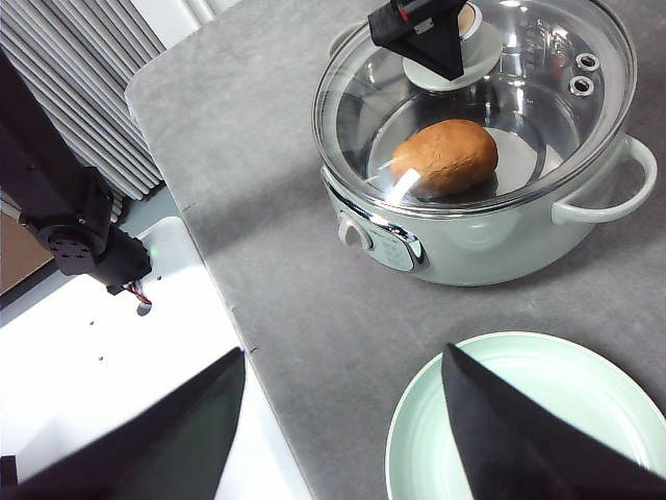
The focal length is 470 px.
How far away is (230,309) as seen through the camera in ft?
1.651

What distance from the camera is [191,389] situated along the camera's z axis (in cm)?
9.7

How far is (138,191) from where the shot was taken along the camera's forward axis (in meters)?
1.812

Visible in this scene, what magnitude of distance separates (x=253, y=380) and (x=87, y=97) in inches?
53.91

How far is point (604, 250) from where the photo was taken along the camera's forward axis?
0.412m

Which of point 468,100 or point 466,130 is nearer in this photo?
point 466,130

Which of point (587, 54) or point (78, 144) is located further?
point (78, 144)

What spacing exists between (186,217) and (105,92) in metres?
1.138

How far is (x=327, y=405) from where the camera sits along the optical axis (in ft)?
1.388

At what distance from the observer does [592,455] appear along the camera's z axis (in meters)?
0.073

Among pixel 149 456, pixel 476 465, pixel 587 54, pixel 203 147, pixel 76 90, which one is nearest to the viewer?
pixel 149 456

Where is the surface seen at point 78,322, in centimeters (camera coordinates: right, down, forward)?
(-31.2, 8.8, 56.0)

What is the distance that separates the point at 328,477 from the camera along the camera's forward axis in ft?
1.296

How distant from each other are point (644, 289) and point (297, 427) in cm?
31.8

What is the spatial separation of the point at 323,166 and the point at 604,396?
279 millimetres

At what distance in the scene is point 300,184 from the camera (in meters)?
0.556

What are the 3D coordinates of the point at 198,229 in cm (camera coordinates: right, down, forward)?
(-17.4, -2.3, 57.2)
